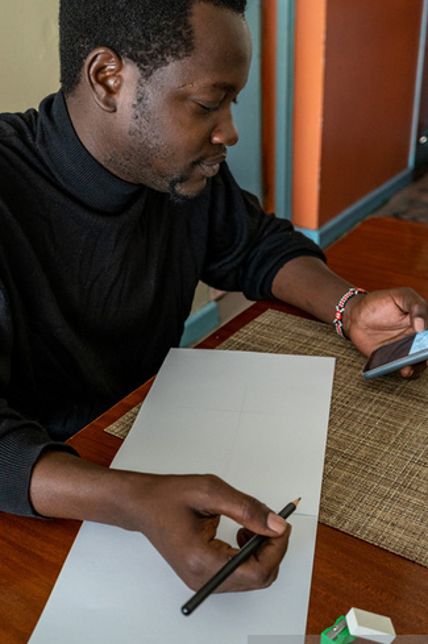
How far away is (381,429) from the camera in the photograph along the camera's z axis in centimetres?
82

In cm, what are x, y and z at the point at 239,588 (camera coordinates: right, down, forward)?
(2, 22, 59)

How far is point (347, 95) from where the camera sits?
3.15 metres

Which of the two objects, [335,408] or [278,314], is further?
[278,314]

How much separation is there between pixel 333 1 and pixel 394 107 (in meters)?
0.93

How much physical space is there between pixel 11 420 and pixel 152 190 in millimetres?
468

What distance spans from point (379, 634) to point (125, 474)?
0.25 m

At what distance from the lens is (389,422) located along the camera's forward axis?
0.83 m

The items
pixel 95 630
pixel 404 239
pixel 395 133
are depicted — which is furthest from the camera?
pixel 395 133

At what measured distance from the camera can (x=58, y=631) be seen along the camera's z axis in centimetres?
58

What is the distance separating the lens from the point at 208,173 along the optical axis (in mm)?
925

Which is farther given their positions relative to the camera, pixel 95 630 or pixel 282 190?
pixel 282 190

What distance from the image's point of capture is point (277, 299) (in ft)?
3.78

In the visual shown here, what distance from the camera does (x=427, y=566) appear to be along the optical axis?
0.64 m

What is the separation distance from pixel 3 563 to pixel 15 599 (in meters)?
0.05

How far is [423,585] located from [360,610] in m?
0.07

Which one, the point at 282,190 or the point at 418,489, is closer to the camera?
the point at 418,489

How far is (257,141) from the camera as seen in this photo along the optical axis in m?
3.01

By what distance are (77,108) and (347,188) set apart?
2.61 m

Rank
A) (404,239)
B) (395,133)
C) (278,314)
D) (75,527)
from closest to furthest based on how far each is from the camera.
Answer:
1. (75,527)
2. (278,314)
3. (404,239)
4. (395,133)

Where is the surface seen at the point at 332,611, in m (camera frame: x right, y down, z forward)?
(0.10, 0.24, 0.59)

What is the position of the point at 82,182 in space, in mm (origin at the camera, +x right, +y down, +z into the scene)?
(-171, -181, 941)

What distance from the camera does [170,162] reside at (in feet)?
2.94
